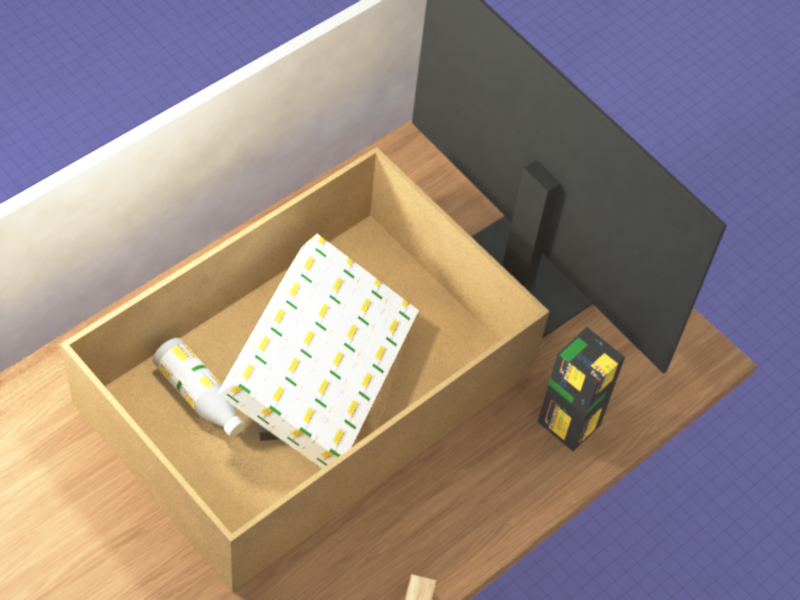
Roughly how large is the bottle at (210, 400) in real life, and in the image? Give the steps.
Real size ≈ 18.4 cm
Endpoints: (162, 345), (239, 432)
Size in the image = √((239 - 162)² + (432 - 345)²) = 116 px
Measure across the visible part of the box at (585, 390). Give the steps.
Real size ≈ 9.8 cm
Endpoints: (550, 378), (609, 399)
Size in the image = √((609 - 550)² + (399 - 378)²) = 63 px
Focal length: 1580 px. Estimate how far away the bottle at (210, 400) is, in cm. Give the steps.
Distance from the camera = focal length × real size / size in the image = 1580 × 18.4 / 116 = 250.6 cm
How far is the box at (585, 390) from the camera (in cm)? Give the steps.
Distance from the camera = focal length × real size / size in the image = 1580 × 9.8 / 63 = 245.8 cm
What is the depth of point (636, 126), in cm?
391.1
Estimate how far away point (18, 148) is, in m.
3.732
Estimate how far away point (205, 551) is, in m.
2.263
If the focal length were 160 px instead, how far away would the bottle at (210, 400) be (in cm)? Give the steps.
Distance from the camera = focal length × real size / size in the image = 160 × 18.4 / 116 = 25.4 cm
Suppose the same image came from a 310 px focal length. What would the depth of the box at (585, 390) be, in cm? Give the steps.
Distance from the camera = focal length × real size / size in the image = 310 × 9.8 / 63 = 48.2 cm
